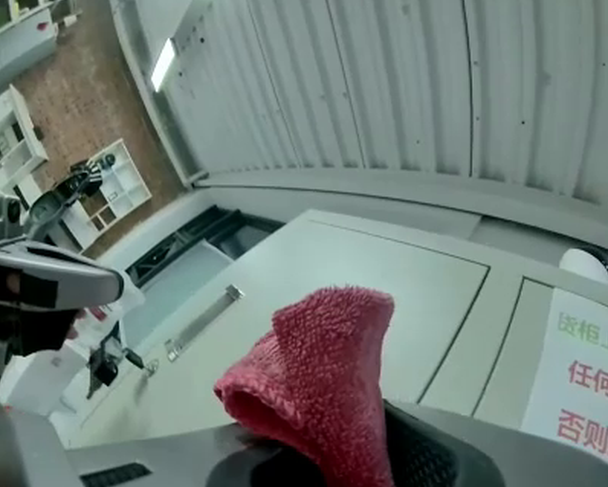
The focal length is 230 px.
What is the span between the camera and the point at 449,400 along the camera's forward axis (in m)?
0.10

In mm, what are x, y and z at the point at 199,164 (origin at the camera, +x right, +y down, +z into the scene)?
(-1965, -1495, 4342)

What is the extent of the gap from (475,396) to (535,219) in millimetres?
1086

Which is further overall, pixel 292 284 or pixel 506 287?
pixel 292 284

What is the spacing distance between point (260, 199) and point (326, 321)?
2.56 metres

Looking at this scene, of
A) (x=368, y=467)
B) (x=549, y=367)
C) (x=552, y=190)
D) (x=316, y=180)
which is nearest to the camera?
(x=368, y=467)

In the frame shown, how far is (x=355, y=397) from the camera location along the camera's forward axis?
5.4cm

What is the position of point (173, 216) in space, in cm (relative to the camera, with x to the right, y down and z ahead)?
(-204.0, -46.9, 360.3)

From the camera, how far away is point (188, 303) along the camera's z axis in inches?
11.74

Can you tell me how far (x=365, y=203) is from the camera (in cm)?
140.3

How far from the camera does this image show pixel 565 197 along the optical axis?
0.65m

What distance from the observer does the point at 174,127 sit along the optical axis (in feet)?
13.15

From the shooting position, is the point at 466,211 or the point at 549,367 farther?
the point at 466,211

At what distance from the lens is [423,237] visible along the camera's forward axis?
232 millimetres

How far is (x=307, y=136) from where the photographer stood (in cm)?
186.0

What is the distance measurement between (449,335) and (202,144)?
428.7 cm

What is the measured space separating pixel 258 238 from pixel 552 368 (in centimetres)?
255.9

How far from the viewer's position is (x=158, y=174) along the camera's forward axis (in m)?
4.14

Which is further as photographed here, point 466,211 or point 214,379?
point 466,211

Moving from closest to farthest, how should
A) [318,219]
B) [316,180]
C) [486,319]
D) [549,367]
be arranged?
1. [549,367]
2. [486,319]
3. [318,219]
4. [316,180]

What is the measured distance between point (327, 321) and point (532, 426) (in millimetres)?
134

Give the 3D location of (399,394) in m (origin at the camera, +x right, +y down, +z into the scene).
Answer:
(0.055, 0.092, 0.113)

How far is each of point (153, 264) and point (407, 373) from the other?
149.33 inches
